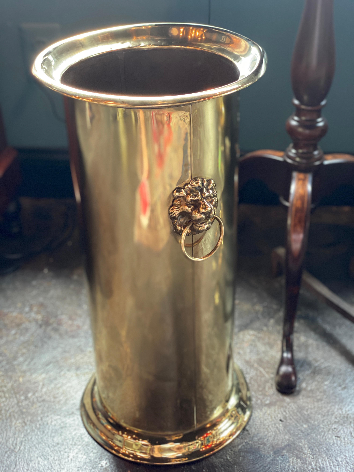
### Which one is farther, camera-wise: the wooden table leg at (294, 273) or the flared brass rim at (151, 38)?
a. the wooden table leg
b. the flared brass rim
a.

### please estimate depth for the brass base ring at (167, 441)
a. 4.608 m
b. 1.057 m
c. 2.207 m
b.

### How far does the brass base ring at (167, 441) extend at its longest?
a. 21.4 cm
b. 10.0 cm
a.

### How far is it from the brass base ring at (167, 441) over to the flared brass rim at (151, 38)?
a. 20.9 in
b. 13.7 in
a.

